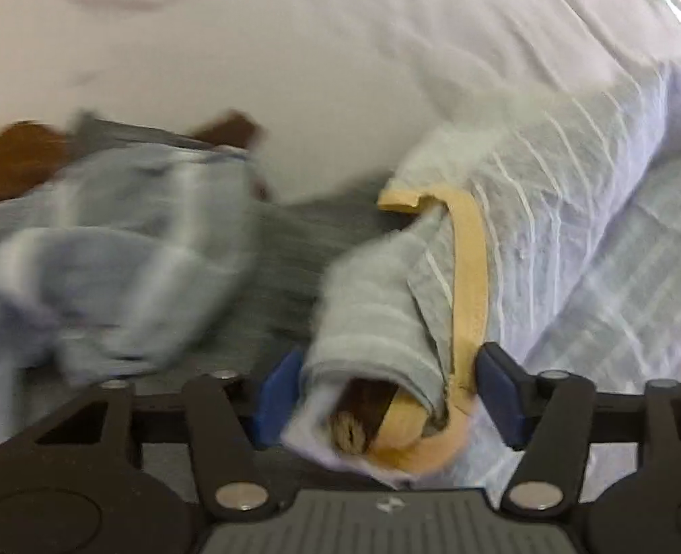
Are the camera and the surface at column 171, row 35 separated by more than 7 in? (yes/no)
yes

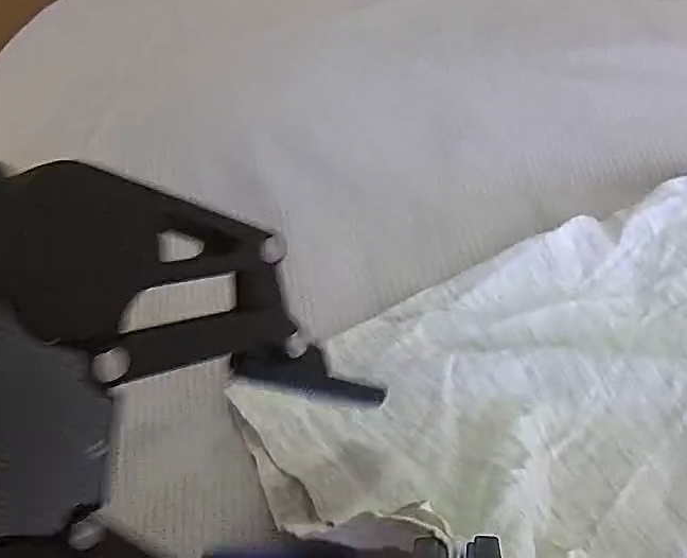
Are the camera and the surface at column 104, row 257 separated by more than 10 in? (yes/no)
no

